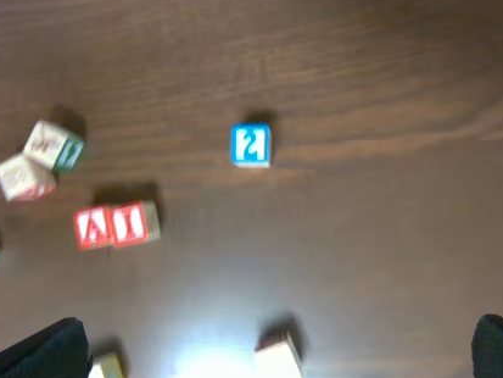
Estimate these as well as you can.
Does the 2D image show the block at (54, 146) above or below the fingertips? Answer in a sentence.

The block at (54, 146) appears above the fingertips in the 2D image.

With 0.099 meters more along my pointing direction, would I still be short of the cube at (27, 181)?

yes

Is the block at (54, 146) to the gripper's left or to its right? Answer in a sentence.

Measured against the claw, the block at (54, 146) lies left.

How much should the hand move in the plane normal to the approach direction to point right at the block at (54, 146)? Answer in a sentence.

Aligning the claw with the block at (54, 146) in gripper coordinates takes 0.185 meters left and 0.024 meters down.

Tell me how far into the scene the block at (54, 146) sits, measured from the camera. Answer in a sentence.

The image puts the block at (54, 146) at a depth of 0.329 meters.

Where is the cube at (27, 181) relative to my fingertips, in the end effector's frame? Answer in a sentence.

The TCP reaches the cube at (27, 181) after a tool-frame translation of 0.209 meters left, 0.050 meters down and 0.234 meters forward.

